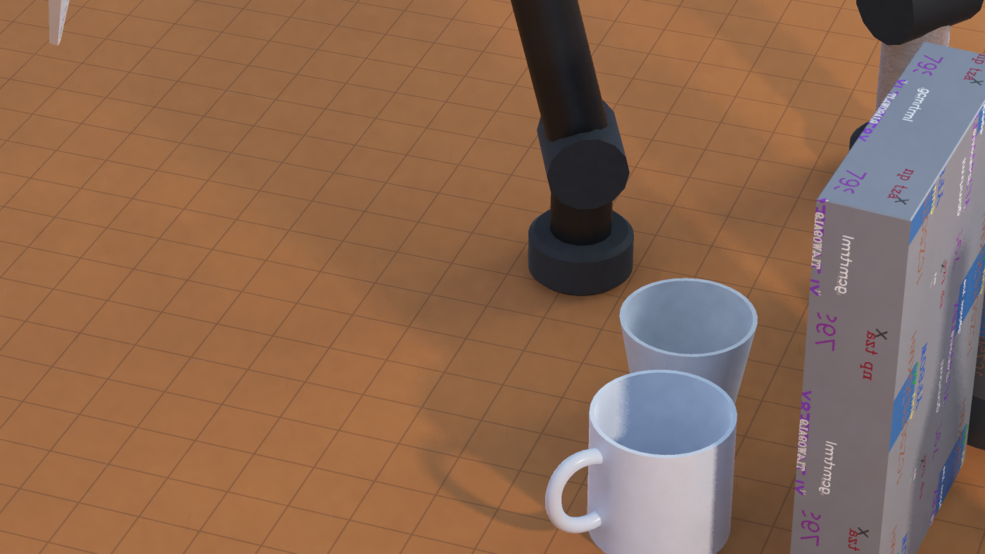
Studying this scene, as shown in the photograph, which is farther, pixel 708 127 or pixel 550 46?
pixel 708 127

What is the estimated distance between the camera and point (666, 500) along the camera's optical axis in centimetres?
174.2

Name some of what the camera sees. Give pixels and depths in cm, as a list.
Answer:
- cup [689, 330]: 191.2 cm

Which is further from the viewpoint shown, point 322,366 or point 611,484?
point 322,366

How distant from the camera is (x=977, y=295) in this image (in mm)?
1771

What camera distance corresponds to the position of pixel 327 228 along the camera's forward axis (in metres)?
2.096

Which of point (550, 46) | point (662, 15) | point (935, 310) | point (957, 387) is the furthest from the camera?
point (662, 15)

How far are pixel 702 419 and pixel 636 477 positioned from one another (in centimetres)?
8.8

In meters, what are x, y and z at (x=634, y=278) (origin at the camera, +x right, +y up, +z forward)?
(0.102, -0.001, 2.040)

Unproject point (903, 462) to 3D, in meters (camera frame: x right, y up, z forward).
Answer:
(0.242, -0.110, 1.682)

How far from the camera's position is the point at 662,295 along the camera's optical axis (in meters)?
1.899

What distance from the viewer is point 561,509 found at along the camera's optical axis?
5.757 feet

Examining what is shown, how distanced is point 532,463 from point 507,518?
5.9 cm

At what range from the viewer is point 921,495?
175.6cm

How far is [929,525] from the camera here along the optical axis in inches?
71.04

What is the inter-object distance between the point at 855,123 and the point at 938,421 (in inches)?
20.13

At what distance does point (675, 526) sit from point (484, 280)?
344mm

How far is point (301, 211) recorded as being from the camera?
83.24 inches
